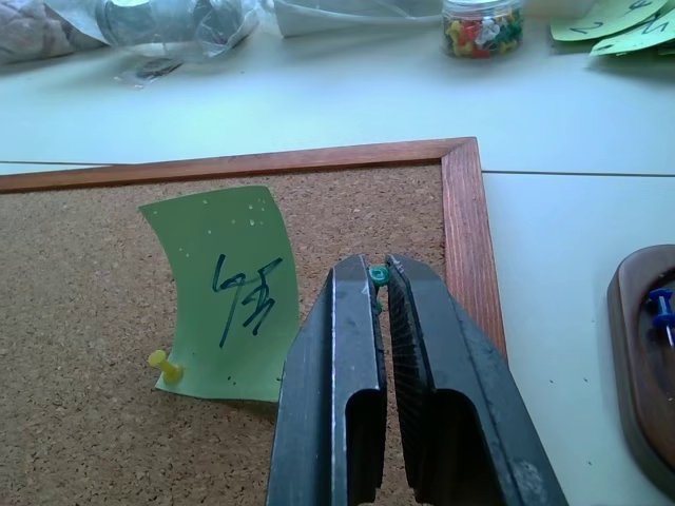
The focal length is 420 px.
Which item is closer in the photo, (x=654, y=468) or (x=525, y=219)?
(x=654, y=468)

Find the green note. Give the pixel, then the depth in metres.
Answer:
[224,296], 0.149 metres

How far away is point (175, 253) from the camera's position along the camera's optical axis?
0.484ft

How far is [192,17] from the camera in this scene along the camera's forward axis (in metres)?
0.365

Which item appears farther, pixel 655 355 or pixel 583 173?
pixel 583 173

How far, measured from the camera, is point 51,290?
19.7 cm

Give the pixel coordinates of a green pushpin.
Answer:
(377, 276)

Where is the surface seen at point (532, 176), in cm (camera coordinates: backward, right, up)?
(-20.1, 9.7, 3.7)

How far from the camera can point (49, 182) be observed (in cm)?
26.9

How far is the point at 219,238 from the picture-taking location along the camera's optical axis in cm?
14.4

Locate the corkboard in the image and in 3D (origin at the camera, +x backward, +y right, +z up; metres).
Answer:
[107,444], at (-0.137, -0.075, -0.064)

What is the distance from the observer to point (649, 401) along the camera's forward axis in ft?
0.386

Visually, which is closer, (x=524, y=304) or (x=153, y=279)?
(x=524, y=304)

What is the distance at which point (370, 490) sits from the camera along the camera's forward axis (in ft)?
0.199

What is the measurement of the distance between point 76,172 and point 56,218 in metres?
0.046

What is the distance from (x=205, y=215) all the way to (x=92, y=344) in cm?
7.9

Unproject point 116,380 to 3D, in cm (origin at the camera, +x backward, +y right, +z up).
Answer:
(-15.4, -8.1, -4.8)

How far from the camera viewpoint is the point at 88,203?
245mm

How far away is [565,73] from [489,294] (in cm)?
20.6

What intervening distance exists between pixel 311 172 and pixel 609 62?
0.215 meters
